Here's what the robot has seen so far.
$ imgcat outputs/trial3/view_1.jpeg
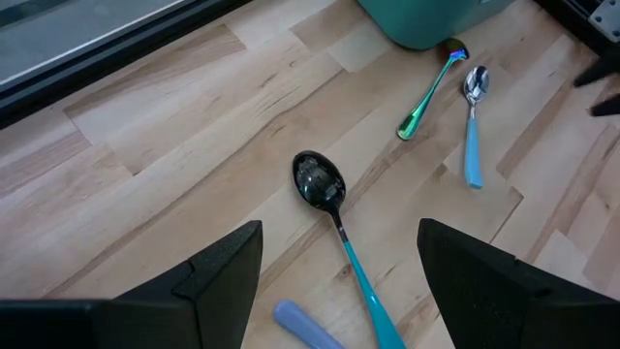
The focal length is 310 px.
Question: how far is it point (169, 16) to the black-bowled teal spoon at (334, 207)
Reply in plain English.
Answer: As the crow flies, point (169, 16) to the black-bowled teal spoon at (334, 207) is 0.244 metres.

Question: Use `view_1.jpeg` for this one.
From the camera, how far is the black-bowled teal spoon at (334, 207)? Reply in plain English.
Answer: The black-bowled teal spoon at (334, 207) appears at a camera distance of 0.272 metres.

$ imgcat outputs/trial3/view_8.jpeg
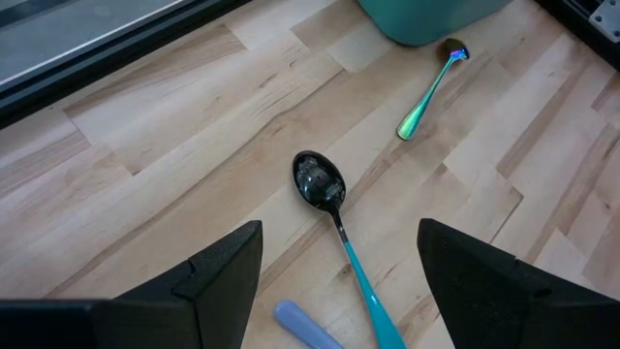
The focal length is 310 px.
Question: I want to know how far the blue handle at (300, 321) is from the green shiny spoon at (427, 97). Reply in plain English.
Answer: From the blue handle at (300, 321) to the green shiny spoon at (427, 97) it is 0.257 metres.

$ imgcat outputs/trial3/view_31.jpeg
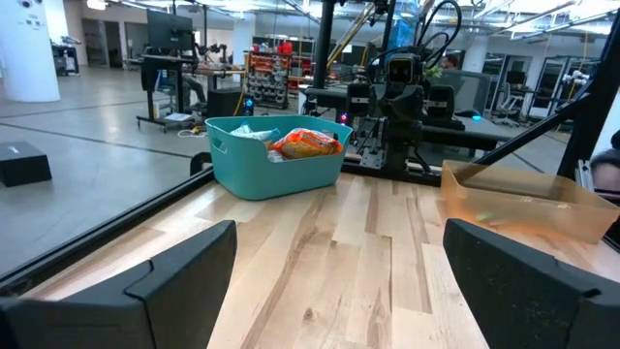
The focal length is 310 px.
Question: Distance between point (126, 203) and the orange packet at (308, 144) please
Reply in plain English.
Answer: A straight line from point (126, 203) to the orange packet at (308, 144) would be 2.245 metres long.

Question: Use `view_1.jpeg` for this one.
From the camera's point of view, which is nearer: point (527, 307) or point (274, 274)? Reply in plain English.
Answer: Weighing point (527, 307) against point (274, 274) for camera distance, the nearer is point (527, 307).

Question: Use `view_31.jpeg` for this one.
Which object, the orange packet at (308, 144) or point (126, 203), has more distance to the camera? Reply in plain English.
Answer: Measured from the camera, the farther of the orange packet at (308, 144) and point (126, 203) is point (126, 203).

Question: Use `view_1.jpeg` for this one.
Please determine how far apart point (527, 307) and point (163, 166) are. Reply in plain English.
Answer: Between point (527, 307) and point (163, 166), the distance is 0.271 metres.

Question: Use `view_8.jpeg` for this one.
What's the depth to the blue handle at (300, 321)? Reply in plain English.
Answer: The picture puts the blue handle at (300, 321) at a depth of 0.243 metres.

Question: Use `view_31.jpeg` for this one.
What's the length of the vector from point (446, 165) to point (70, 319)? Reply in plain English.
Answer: The vector from point (446, 165) to point (70, 319) has a length of 0.701 metres.

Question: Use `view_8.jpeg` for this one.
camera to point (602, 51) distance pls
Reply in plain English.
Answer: Point (602, 51) lies at roughly 0.431 metres from the camera.

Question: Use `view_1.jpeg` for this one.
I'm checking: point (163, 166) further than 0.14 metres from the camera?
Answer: Yes.

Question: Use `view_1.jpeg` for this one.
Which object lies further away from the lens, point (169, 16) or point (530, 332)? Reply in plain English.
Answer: When point (169, 16) and point (530, 332) are compared by camera distance, the farther is point (169, 16).

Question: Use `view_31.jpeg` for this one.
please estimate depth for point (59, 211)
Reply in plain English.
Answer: Measured from the camera, point (59, 211) is 2.153 metres away.

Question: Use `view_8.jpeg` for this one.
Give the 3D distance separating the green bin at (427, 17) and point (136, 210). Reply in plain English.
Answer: The vector from the green bin at (427, 17) to point (136, 210) has a length of 0.342 metres.

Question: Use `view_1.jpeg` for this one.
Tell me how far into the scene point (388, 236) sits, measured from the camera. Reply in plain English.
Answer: Point (388, 236) appears at a camera distance of 0.287 metres.

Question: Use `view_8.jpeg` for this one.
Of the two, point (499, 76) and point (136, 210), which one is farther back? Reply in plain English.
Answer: From the camera's viewpoint, the farther of point (499, 76) and point (136, 210) is point (499, 76).

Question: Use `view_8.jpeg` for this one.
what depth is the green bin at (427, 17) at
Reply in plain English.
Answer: Seen from the camera, the green bin at (427, 17) lies at a depth of 0.337 metres.

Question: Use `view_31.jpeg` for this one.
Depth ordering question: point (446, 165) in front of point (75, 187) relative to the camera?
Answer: Yes.

